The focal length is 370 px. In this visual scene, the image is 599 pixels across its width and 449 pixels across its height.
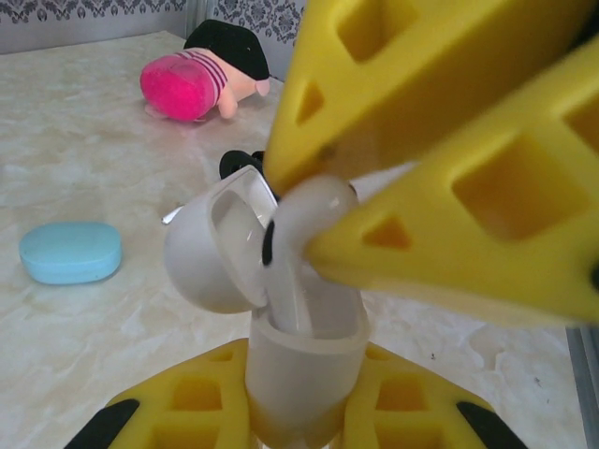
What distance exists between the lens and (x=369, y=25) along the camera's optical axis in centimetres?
5.8

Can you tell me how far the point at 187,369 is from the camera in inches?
2.81

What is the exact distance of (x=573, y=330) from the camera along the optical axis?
337 mm

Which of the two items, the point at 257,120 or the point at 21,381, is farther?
the point at 257,120

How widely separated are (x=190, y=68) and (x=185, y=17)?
1.286 feet

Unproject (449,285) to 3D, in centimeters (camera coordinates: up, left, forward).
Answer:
(-0.7, -1.8, 4.3)

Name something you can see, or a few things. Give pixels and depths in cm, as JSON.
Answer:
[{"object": "open case", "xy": [309, 355], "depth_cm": 5.6}, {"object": "white earbud", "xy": [304, 234], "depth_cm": 5.9}, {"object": "table", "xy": [84, 355], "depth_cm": 21.3}]

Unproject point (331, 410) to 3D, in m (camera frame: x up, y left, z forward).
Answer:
(-0.031, -0.007, 0.063)

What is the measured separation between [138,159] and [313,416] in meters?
0.359

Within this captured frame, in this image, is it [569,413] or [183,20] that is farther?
[183,20]

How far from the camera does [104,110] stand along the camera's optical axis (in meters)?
0.420

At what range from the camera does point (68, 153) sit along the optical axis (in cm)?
34.7

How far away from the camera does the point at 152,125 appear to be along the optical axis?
0.421 m

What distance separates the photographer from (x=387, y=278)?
48mm

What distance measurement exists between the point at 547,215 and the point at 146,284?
0.852 feet

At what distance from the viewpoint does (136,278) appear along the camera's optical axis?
0.860 ft

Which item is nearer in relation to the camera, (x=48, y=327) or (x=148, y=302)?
(x=48, y=327)
